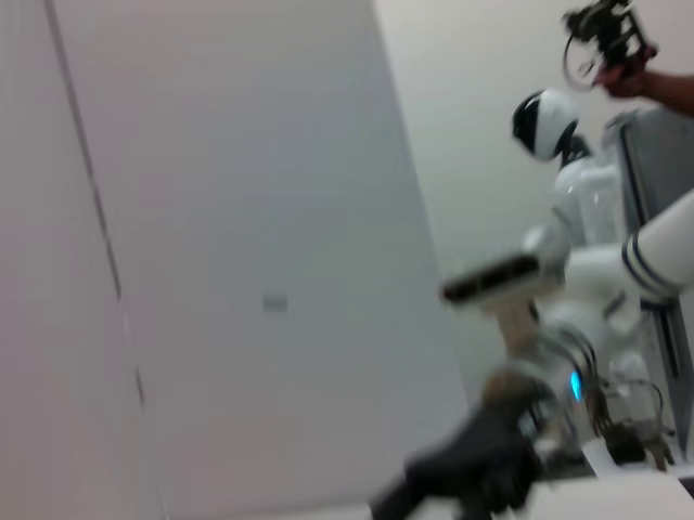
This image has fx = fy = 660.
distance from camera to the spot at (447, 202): 241 cm
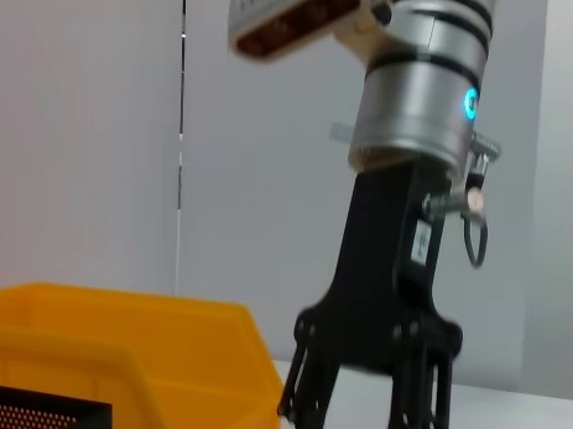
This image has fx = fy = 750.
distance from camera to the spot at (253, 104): 85 cm
